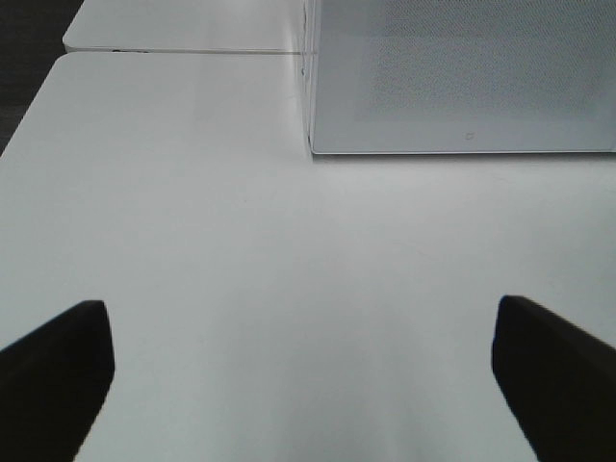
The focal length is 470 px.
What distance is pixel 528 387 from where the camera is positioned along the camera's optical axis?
0.350 ft

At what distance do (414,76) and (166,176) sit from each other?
10.62 inches

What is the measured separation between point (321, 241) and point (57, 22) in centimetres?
183.7

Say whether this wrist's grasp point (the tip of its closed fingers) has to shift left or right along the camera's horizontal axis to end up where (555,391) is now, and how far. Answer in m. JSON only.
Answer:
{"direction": "right", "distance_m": 0.051}

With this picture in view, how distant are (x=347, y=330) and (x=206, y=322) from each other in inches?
4.54

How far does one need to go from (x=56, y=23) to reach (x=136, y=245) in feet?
5.749

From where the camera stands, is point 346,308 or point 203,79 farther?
point 203,79

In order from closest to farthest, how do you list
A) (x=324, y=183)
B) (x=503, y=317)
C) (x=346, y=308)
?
(x=503, y=317) < (x=346, y=308) < (x=324, y=183)

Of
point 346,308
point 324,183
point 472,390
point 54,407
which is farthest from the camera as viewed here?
point 324,183

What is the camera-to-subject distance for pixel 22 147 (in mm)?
530

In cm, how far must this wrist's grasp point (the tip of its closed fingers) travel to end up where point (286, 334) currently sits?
27.1

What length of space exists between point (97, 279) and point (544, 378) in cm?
39.1

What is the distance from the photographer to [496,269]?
1.394 feet

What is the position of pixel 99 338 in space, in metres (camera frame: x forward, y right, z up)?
(0.113, -0.049, -0.030)

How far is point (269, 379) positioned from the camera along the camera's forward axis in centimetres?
35.8

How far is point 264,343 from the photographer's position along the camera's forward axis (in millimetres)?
377

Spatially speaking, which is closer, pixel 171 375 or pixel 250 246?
pixel 171 375

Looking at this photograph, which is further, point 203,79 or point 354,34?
point 203,79

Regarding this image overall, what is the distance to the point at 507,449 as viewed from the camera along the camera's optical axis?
32.8cm

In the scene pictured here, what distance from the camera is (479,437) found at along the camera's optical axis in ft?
1.090

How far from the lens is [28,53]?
1.683 metres

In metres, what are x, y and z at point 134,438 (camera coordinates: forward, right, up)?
(0.330, -0.118, -0.157)

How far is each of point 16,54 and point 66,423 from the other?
6.391 feet

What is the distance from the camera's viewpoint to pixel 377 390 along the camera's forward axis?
1.160ft

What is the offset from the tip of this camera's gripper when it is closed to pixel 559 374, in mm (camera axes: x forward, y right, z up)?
(-25, 50, -1)

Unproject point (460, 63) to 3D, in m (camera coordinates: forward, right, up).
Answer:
(0.428, 0.138, 0.132)

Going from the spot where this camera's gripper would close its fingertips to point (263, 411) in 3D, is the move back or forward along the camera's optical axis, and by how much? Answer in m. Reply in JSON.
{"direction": "forward", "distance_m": 0.221}
